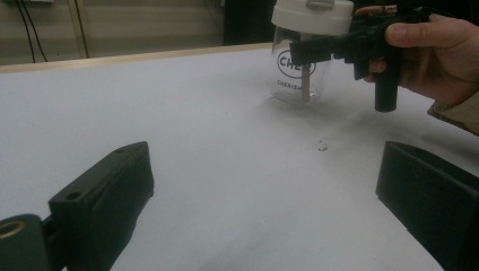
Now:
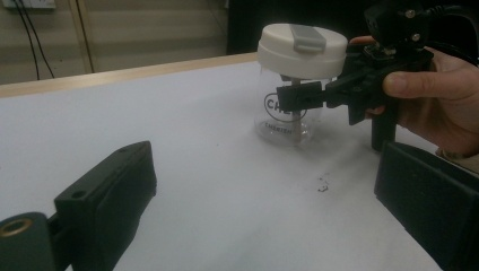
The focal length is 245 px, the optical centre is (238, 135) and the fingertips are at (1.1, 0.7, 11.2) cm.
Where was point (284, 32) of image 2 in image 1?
out of view
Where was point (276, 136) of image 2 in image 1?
[287, 93]
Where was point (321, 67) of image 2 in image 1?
[330, 23]
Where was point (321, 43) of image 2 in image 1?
[330, 0]
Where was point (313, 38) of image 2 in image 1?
out of view
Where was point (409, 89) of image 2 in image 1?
[408, 37]
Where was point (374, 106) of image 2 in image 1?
[377, 57]
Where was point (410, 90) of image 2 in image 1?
[409, 38]
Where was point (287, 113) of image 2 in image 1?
[298, 69]
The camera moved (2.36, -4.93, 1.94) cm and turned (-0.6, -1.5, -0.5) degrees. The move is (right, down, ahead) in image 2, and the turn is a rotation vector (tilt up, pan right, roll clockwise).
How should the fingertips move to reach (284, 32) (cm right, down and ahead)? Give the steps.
Match in image 1: out of view, so can't triangulate
Depth ≈ 21.7 cm
Right of the camera = (x - centre x) * depth / focal length = (284 - 238) * 21.7 / 245 = 4.1 cm
Down from the camera = (y - centre y) * depth / focal length = (32 - 135) * 21.7 / 245 = -9.1 cm
From the fingertips = (right, down, depth) - fingertips = (4.1, -9.1, 21.7) - (1.1, 0.7, 11.2) = (3.0, -9.8, 10.5) cm
Between the fingers? no
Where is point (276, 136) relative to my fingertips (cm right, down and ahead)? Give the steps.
Match in image 1: (287, 93)
Lens distortion: small
With the camera's turn undone = (287, 93) rotated by (0.6, 1.5, 0.5) degrees = (294, 91)
Parallax in y = 91 - 136 = -45 px
Pixels from centre = 91 - 135 = -44 px
Depth = (focal length * move down - pixels from centre * move ahead) / parallax = (245 * (-4.93) - (-44) * 1.94) / (-45) = (-1207.85 - (-85.36)) / (-45) = -1122.49 / (-45) = 24.9 cm
Right of the camera = (x - centre x) * depth / focal length = (276 - 238) * 24.9 / 245 = 3.9 cm
Down from the camera = (y - centre y) * depth / focal length = (136 - 135) * 24.9 / 245 = 0.1 cm
From the fingertips = (right, down, depth) - fingertips = (3.9, 0.1, 24.9) - (1.1, 0.7, 11.2) = (2.8, -0.6, 13.7) cm
Between the fingers? no
